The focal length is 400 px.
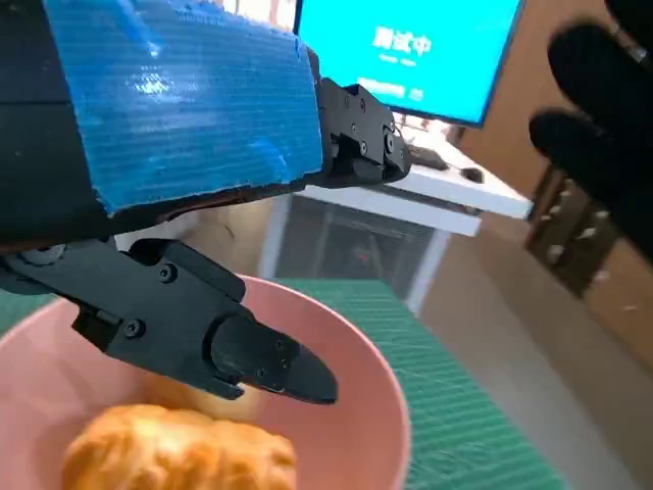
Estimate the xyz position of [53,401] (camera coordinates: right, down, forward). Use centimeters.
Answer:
(-13.1, 7.4, 19.1)

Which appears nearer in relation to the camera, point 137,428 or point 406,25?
point 137,428

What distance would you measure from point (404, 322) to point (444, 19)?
921mm

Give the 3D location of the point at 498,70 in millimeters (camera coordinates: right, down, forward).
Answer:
(468, -478, 1074)

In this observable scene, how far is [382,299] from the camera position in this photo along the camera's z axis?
48.7 cm

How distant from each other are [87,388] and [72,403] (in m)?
0.01

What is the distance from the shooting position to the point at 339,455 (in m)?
0.22

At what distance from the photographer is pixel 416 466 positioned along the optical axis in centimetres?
27.8

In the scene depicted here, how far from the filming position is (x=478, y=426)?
1.074ft

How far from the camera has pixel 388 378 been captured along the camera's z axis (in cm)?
22.7

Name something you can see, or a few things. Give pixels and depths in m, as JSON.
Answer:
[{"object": "bread", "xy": [179, 449], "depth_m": 0.177}]

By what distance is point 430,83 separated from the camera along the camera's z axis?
109.7 centimetres

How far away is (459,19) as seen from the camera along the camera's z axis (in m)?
1.03

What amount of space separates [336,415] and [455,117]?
1067 mm

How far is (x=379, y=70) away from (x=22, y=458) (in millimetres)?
1124

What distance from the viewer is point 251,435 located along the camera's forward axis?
0.20 metres

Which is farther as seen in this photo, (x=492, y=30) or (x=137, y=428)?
(x=492, y=30)

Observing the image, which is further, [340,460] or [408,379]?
[408,379]
